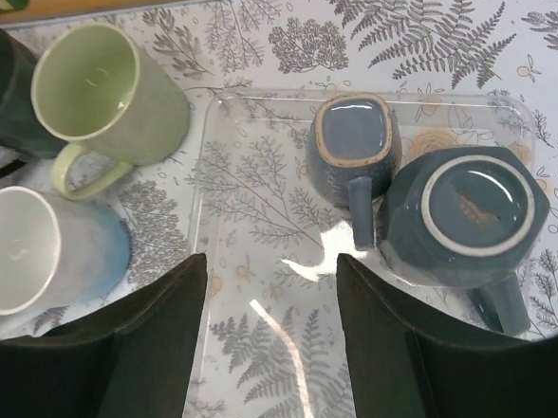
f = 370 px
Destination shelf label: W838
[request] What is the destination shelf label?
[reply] The destination shelf label is W838.
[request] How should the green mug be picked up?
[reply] By its handle or rim
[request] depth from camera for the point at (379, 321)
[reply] 8.9 centimetres
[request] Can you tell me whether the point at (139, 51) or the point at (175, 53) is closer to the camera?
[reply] the point at (139, 51)
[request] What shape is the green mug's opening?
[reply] The green mug's opening is round.
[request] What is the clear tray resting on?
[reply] A plant-patterned cloth
